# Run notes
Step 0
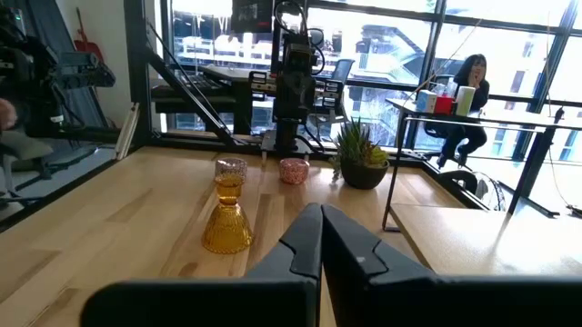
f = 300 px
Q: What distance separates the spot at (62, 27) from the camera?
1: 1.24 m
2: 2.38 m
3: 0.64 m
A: 2
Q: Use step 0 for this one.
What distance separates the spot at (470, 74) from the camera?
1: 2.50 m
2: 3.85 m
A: 1
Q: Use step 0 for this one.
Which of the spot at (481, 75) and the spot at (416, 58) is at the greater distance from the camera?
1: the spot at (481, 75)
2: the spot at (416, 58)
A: 2
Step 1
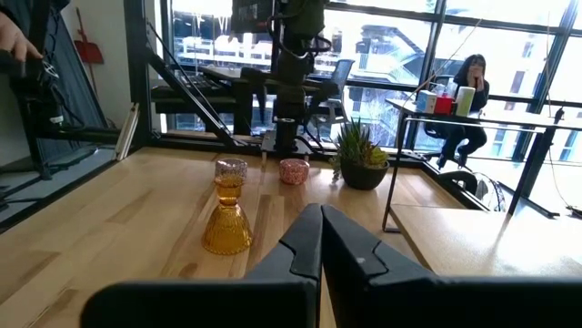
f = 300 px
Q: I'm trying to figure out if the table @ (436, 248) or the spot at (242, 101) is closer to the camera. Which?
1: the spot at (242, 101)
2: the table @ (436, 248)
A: 2
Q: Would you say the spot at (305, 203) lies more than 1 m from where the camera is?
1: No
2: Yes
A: 1
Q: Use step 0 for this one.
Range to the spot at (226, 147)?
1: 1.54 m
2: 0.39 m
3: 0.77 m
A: 3
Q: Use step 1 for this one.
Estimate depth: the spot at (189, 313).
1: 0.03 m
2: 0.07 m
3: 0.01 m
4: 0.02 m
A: 1
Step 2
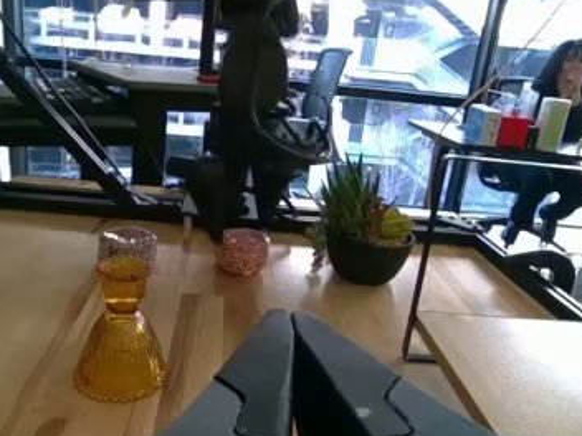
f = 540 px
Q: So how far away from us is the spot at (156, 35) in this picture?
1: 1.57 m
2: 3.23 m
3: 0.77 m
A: 2
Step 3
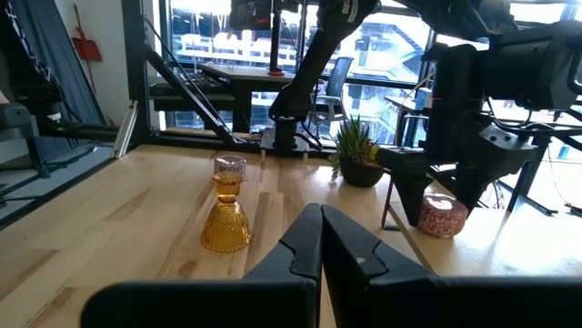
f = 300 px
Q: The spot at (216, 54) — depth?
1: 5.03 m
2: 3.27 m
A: 2
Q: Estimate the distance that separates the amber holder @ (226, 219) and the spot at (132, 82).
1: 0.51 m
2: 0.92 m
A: 1
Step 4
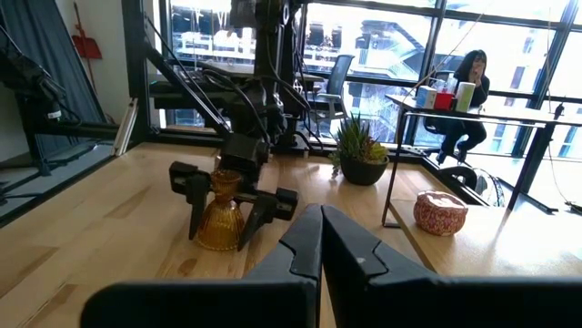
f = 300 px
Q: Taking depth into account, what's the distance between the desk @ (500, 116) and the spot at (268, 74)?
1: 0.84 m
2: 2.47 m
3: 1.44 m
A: 2
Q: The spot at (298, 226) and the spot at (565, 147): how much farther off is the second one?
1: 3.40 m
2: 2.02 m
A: 1
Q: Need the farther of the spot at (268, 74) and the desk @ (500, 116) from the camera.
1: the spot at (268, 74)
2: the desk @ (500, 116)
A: 2
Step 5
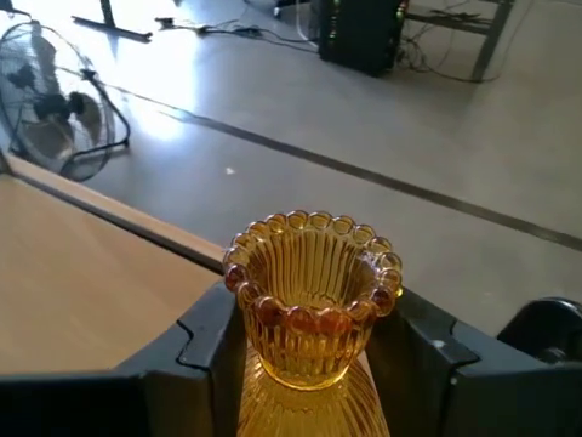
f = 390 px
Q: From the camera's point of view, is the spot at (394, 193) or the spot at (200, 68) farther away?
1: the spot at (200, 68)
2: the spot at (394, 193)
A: 1
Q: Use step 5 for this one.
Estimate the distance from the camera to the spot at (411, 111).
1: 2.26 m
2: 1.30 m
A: 1
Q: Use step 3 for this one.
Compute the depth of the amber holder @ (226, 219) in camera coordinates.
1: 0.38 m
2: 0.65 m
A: 1
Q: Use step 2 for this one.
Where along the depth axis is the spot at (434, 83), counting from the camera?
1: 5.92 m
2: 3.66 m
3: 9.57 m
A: 2
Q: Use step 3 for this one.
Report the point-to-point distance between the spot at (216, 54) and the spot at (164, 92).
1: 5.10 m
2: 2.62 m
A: 2
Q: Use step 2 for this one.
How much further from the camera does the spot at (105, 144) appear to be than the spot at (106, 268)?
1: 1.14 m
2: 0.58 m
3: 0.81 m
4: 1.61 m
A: 3
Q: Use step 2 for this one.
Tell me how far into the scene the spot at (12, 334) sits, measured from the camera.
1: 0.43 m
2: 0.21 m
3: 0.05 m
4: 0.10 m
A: 1
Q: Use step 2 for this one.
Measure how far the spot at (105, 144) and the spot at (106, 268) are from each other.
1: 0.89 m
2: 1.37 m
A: 1
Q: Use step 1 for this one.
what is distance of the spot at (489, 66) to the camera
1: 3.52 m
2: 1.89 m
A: 1
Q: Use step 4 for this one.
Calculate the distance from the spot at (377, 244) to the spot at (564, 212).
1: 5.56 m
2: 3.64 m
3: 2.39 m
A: 2
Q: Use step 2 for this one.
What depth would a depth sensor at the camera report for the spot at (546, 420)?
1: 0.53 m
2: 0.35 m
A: 2
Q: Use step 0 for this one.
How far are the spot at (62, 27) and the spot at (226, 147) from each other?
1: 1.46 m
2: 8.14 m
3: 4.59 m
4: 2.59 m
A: 4
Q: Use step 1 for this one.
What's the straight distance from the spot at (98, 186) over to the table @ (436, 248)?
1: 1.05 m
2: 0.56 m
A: 2
